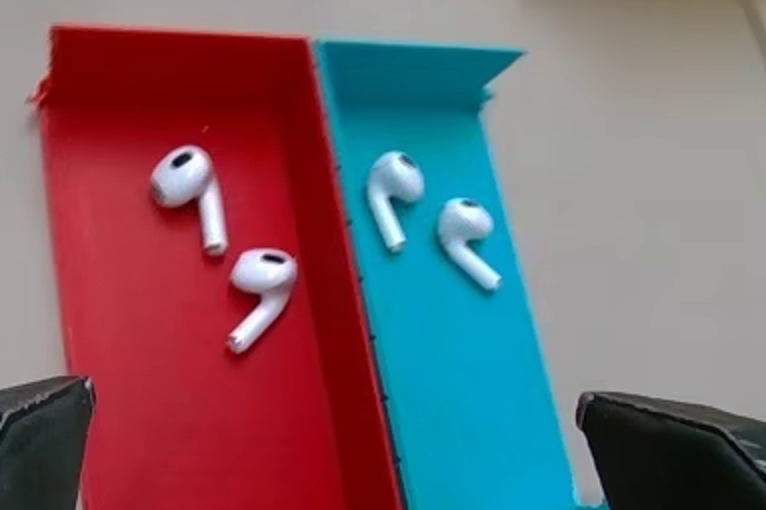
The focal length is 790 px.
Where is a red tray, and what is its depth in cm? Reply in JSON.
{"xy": [241, 481], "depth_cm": 21.1}
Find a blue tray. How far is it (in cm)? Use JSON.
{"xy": [485, 469], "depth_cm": 23.5}
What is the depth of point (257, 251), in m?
0.223
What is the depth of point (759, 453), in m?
0.071
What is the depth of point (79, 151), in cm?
22.4
